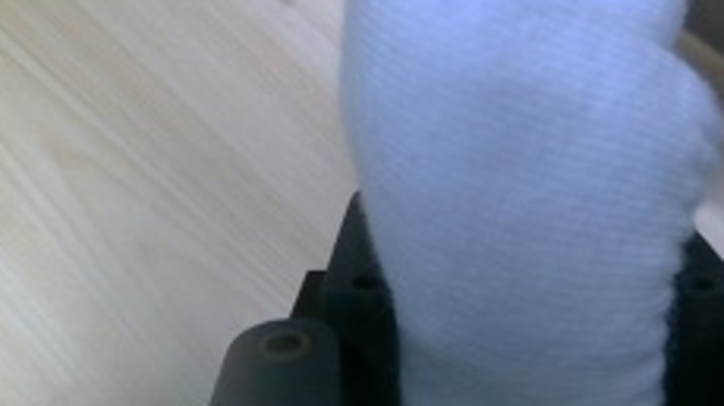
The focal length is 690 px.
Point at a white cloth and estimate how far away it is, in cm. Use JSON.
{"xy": [539, 127], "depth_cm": 6.8}
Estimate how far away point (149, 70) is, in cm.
19.9
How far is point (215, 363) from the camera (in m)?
0.19
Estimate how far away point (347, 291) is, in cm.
7.6
